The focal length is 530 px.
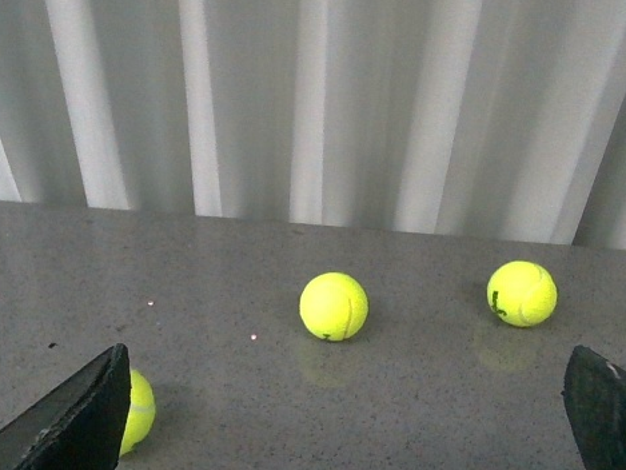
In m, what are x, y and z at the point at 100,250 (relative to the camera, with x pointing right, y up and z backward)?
(-0.271, -0.020, -0.670)

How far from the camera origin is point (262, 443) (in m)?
0.425

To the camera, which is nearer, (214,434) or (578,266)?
(214,434)

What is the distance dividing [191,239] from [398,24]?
14.71 inches

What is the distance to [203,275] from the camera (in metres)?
0.635

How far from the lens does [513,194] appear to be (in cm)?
74.6

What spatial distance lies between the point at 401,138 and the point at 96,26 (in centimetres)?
40.7

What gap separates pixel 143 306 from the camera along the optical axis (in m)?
0.574

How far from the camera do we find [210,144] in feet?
2.366

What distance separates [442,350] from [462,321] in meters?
0.061

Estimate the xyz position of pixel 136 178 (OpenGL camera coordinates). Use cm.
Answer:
(-25.8, 8.3, -77.5)

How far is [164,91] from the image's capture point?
711mm

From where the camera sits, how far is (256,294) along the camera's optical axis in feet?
1.995

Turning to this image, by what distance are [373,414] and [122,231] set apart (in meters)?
0.437

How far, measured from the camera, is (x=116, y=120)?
719mm

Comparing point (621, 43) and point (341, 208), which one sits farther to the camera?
point (341, 208)

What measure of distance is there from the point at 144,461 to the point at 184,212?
0.453 metres

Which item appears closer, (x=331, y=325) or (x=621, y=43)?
(x=331, y=325)

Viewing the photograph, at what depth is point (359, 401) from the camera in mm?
473

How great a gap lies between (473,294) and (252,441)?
0.334 meters

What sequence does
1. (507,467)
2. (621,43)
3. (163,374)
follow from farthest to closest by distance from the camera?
(621,43)
(163,374)
(507,467)

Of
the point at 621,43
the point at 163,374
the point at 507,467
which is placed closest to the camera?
the point at 507,467

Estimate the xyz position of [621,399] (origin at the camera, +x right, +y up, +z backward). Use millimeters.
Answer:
(49, -26, -84)
